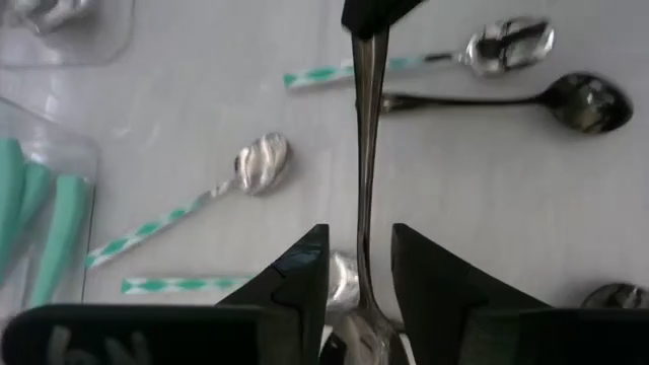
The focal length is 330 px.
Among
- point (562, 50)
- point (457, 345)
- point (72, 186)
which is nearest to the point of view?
point (457, 345)

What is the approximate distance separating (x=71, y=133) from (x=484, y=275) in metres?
0.324

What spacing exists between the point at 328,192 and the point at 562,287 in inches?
6.06

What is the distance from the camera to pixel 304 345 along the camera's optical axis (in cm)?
6.6

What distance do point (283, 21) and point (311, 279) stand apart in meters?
0.239

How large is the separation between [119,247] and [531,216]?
0.286 meters

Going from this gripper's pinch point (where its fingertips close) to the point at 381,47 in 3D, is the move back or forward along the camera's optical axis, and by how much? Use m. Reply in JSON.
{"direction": "forward", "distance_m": 0.021}

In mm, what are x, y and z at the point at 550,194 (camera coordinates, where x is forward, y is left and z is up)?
(203, -139, -6)

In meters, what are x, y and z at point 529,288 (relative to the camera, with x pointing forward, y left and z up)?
(0.196, -0.122, -0.062)

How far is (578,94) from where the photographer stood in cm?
20.2

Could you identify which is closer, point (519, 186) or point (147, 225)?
point (519, 186)

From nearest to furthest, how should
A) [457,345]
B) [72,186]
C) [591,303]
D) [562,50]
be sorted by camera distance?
[457,345] → [591,303] → [562,50] → [72,186]

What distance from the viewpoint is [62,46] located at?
0.944ft

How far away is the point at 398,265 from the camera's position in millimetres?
96

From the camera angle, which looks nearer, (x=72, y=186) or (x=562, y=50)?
(x=562, y=50)

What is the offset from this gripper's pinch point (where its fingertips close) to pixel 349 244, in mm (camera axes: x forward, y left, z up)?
(109, -5, -21)

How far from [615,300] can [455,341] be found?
17.4 centimetres

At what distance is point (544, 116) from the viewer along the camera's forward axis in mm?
212

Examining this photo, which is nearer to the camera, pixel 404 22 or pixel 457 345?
pixel 457 345

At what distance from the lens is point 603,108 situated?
19.9cm

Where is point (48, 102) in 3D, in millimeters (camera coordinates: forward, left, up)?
(281, 241, 71)

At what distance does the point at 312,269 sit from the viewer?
73mm

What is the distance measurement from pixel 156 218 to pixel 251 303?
0.219 metres

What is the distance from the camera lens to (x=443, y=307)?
67mm

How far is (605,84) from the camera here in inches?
7.92

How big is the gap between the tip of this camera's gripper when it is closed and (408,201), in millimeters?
116

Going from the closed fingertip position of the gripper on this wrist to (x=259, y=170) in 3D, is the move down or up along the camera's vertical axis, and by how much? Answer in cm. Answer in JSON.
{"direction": "up", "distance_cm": 2.9}
